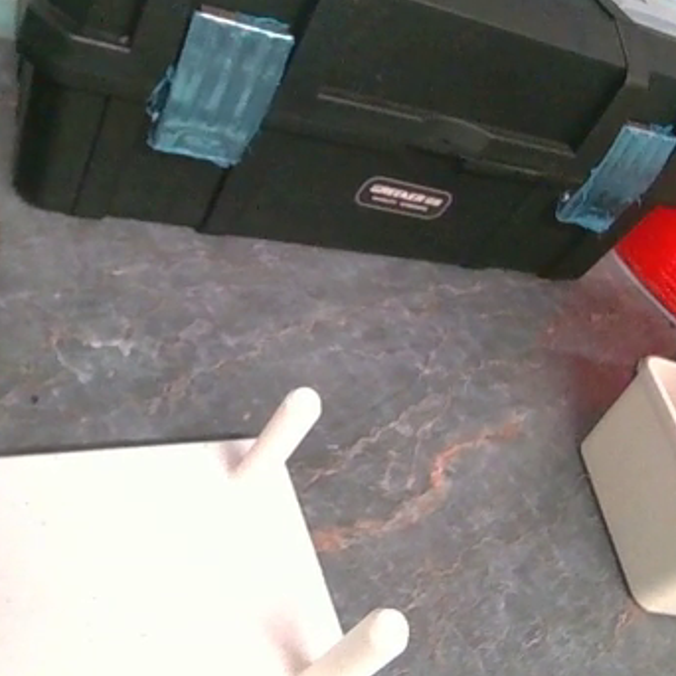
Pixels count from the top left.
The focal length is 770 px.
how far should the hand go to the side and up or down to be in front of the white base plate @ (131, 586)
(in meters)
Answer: left 0.070, then down 0.149
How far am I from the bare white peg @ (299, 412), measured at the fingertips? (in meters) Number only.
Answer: 0.186
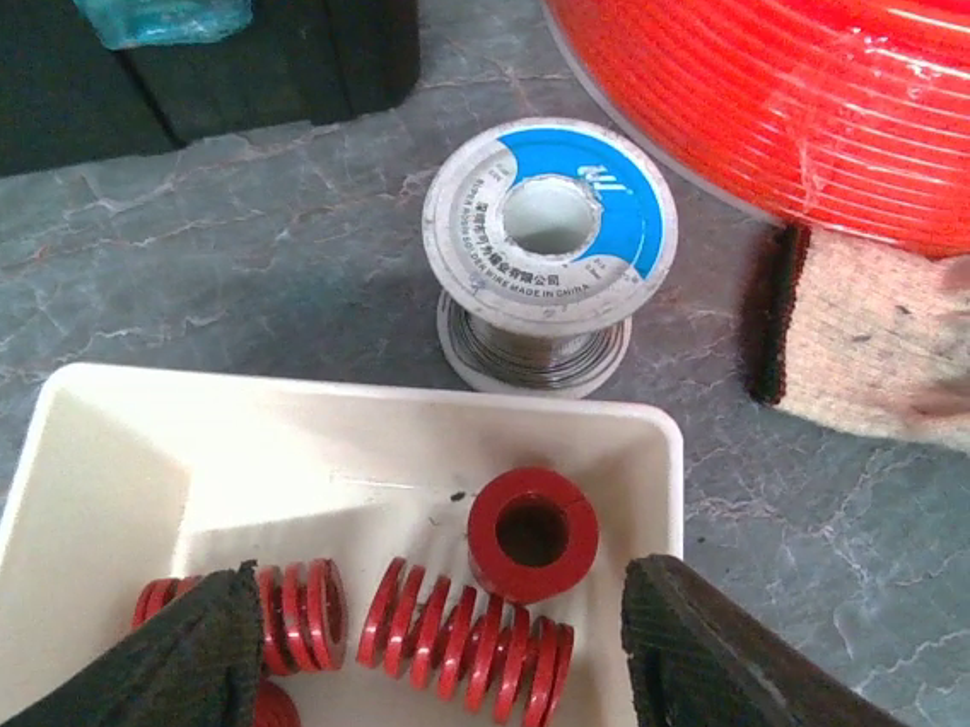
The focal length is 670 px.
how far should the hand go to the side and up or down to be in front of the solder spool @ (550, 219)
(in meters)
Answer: right 0.031, then up 0.030
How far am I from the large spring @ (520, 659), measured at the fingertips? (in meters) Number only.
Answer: 0.079
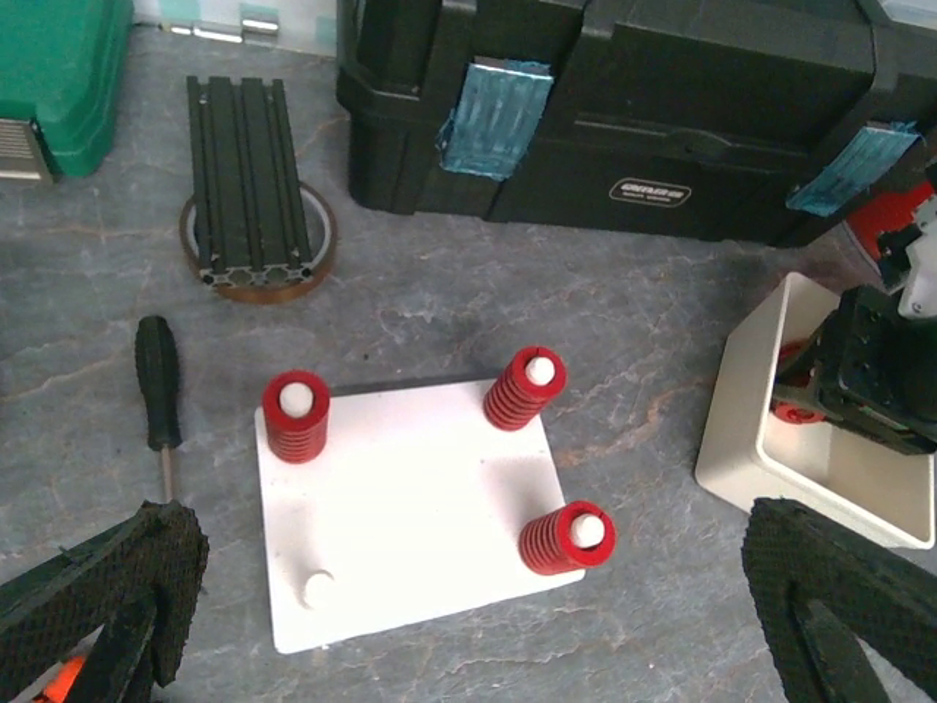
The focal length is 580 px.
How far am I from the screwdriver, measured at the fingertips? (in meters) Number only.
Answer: 0.272
